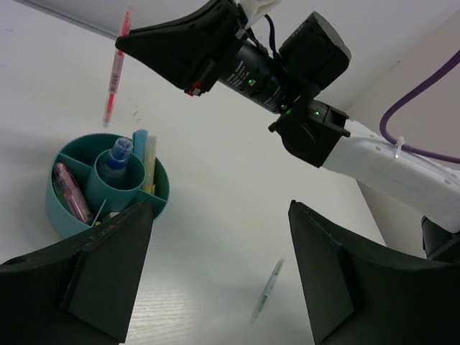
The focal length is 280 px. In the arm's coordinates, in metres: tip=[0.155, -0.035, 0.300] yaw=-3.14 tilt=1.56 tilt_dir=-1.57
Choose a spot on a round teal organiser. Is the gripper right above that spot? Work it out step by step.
Round teal organiser: pixel (82, 154)
Going straight down, the gripper lands at: (92, 318)
Offset right in the picture ≈ -0.083 m
Offset up in the picture ≈ 0.188 m
Picture right, in the arm's axes = (cos(yaw), sin(yaw)) = (cos(-3.14), sin(-3.14)) = (-1.000, -0.002)
Picture up, in the arm's axes = (-sin(yaw), cos(yaw)) = (0.002, -1.000)
Move = offset right · picture right + offset up · picture up = -0.083 · (-1.000, -0.002) + 0.188 · (0.002, -1.000) = (0.083, -0.188) m
Target = tip + move = (0.155, -0.035) + (0.083, -0.188) = (0.238, -0.223) m
Length of the move = √(0.083² + (-0.188)²) = 0.206 m
Lined up (within 0.02 m)? 0.206 ≥ 0.02, so no
